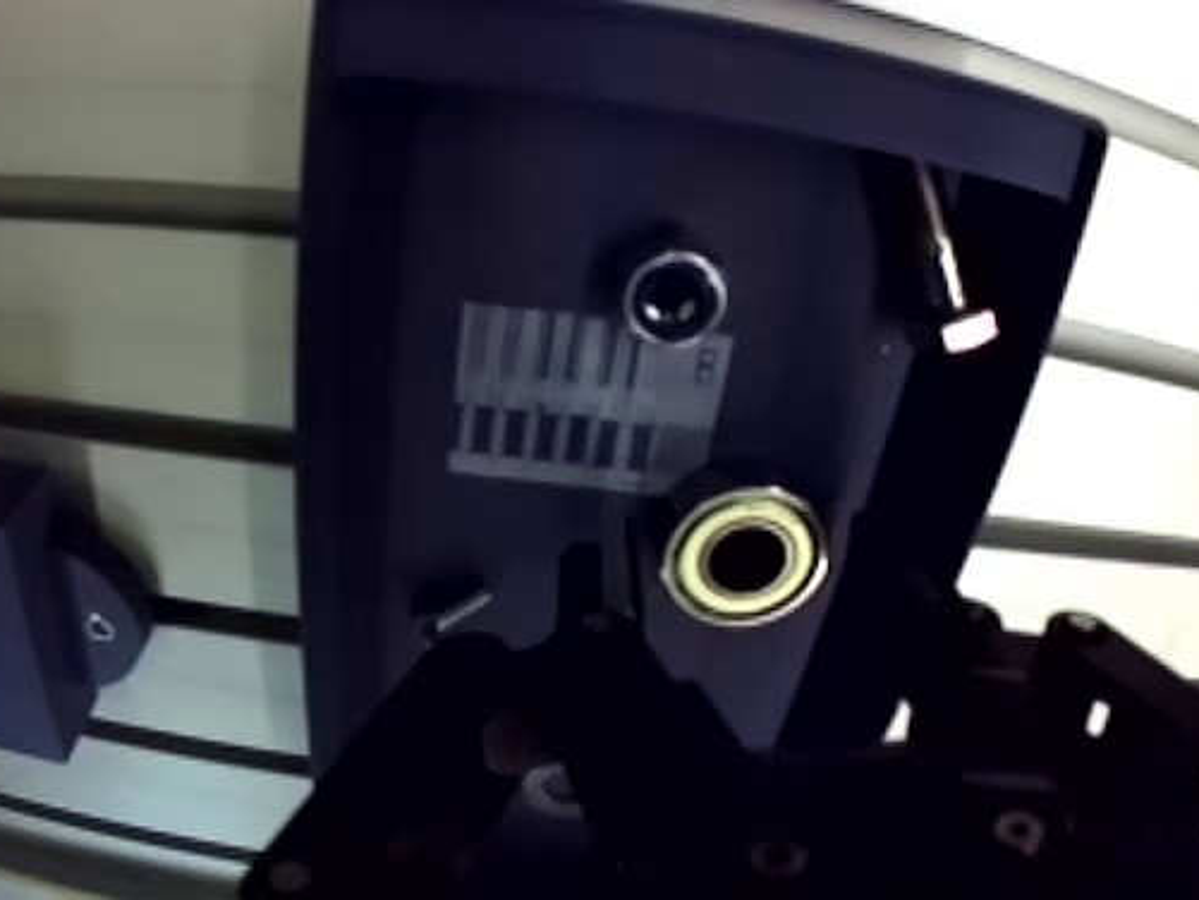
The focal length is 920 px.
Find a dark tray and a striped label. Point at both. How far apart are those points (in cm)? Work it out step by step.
Dark tray: pixel (391, 288), depth ≈ 16.1 cm
Striped label: pixel (582, 384), depth ≈ 17.2 cm
Difference in the image plane ≈ 3.8 cm
Depth difference = 17.2 - 16.1 = 1.1 cm
Distance = sqrt(difference in the image plane^2 + depth difference^2) = sqrt(3.8^2 + 1.1^2) = 4.0 cm
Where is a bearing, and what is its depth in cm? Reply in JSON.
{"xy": [747, 556], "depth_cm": 18.1}
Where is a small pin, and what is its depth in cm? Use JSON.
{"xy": [944, 259], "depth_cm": 15.0}
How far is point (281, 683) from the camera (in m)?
0.217
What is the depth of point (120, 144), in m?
0.151
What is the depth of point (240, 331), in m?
0.171
